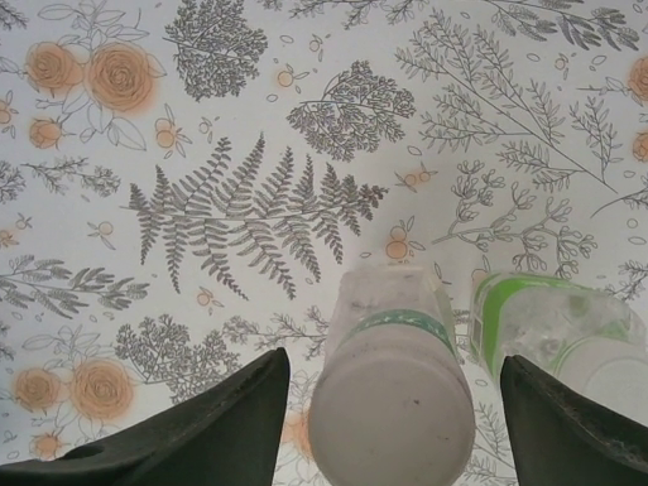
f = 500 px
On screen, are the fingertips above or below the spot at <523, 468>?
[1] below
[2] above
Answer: [2]
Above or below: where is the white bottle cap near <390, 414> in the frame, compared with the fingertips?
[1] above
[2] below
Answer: [2]
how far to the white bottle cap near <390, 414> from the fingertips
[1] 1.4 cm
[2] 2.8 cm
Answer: [2]
